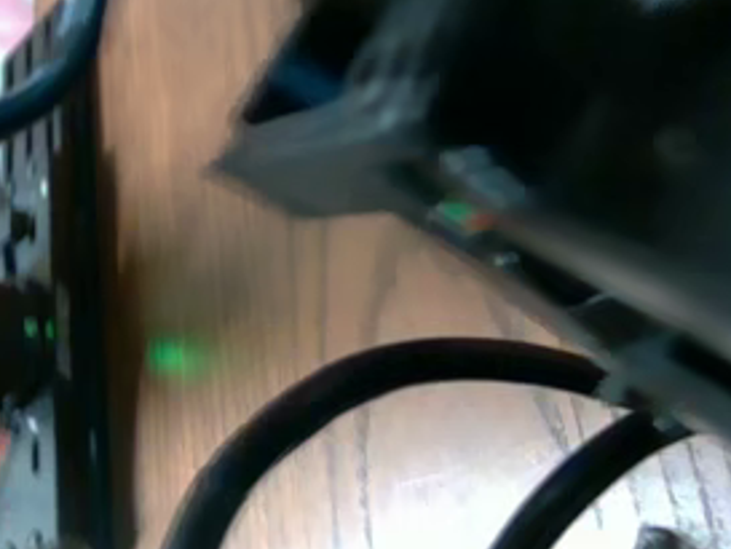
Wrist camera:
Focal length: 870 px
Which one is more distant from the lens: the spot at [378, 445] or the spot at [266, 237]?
The spot at [266, 237]

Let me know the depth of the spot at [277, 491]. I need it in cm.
29.8 centimetres

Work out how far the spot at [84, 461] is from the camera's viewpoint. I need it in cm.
35.0 centimetres

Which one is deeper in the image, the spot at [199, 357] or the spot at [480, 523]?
The spot at [199, 357]

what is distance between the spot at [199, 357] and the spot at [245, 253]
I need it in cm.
4.5 centimetres

